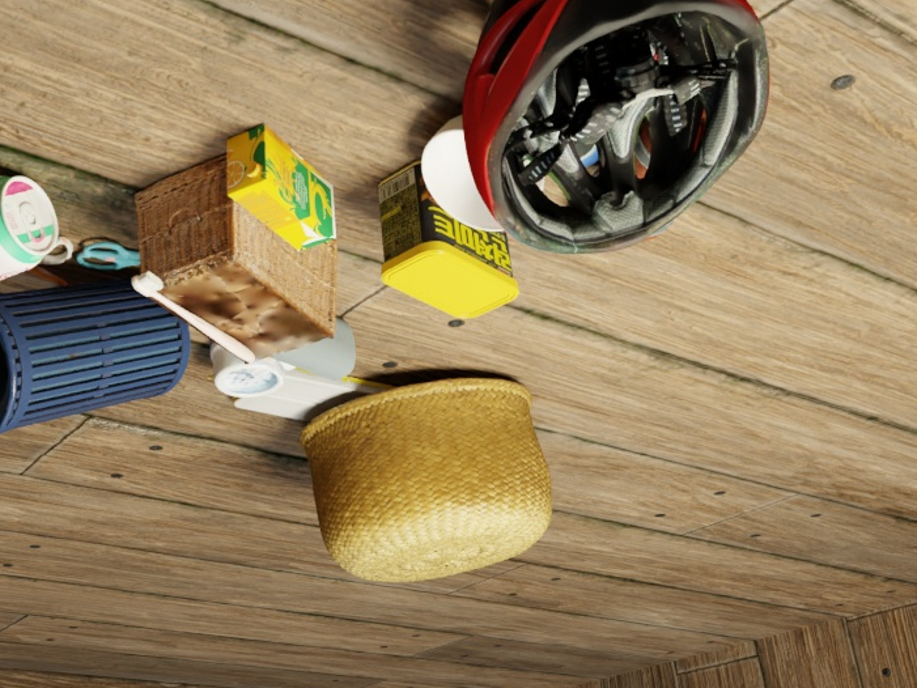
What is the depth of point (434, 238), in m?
1.077
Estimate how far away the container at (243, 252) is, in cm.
113.1
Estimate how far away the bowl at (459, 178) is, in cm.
102.8
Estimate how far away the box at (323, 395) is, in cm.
153.0
